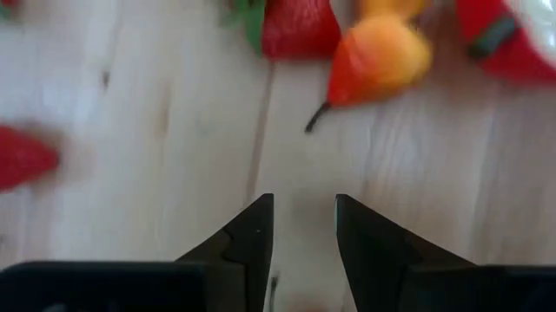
Aligning with the strawberry. Lateral correction? Vertical correction, in cm? Return JSON. Positive means right and down.
=> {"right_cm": -0.5, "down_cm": -6.4}
How far must I translate sideways so my jaws align with the orange-yellow pear, in cm? Return JSON. Use signs: + is right.
=> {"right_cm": 2.1}
In the gripper's own coordinates, how far up or down is the orange-yellow pear from its approach axis, in cm? Return JSON. Positive means down.
=> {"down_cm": -5.4}
how far ahead of the gripper tips is the strawberry along its axis
Report lengths in cm. Return JSON.
=> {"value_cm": 0.6}
